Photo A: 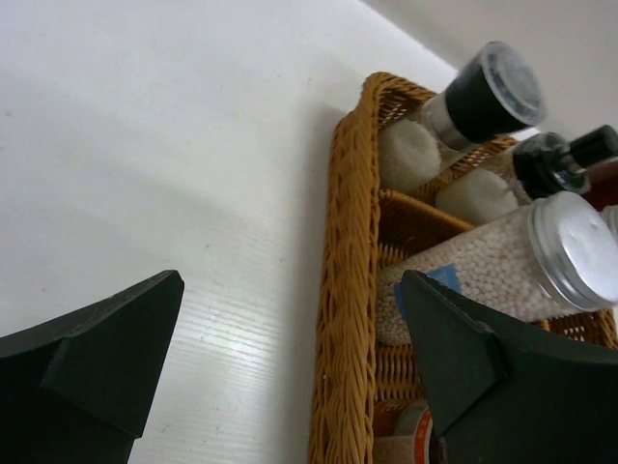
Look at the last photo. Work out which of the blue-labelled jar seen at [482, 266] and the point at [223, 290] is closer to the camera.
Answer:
The blue-labelled jar seen at [482, 266] is in front.
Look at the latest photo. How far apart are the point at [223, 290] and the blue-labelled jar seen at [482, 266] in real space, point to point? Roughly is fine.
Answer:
approx 16 cm
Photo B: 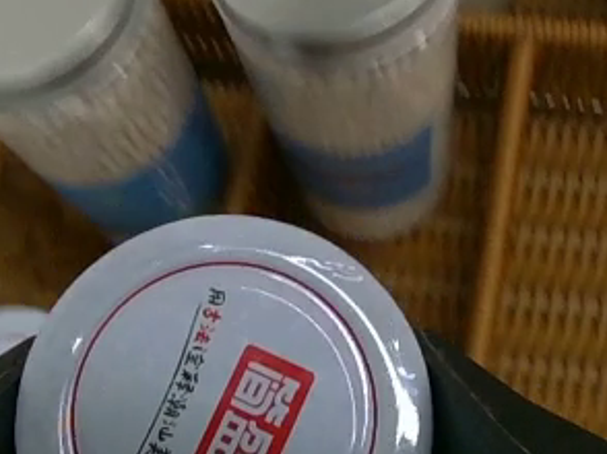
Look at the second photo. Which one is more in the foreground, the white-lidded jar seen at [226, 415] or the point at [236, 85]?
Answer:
The white-lidded jar seen at [226, 415], I think.
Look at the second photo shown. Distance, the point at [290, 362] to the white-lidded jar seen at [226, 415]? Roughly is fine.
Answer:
It comes to 1 cm.
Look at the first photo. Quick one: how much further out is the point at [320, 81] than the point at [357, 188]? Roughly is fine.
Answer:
The point at [320, 81] is 10 cm farther back.
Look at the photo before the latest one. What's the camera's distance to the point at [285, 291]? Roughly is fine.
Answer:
Roughly 27 cm from the viewpoint.
